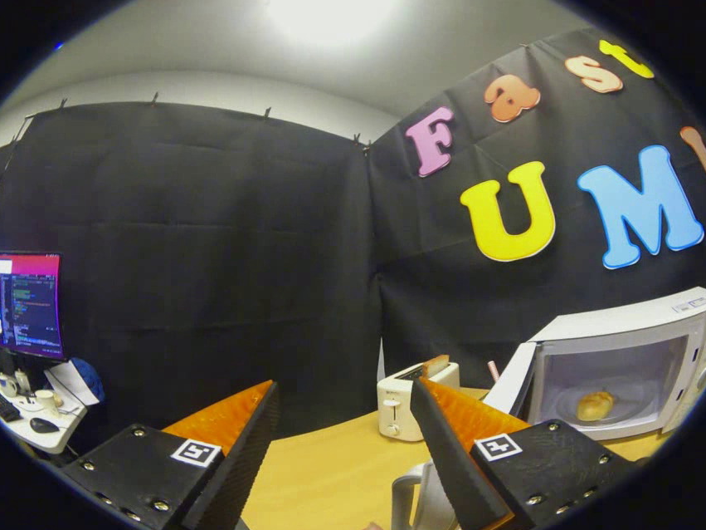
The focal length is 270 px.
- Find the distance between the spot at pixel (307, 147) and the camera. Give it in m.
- The camera is 1.089 m from the spot at pixel (307, 147).
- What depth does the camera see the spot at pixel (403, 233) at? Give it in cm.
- Depth: 103.6 cm.
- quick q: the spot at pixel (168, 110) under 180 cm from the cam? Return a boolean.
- True
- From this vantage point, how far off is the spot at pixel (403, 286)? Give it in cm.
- The depth is 101.0 cm.
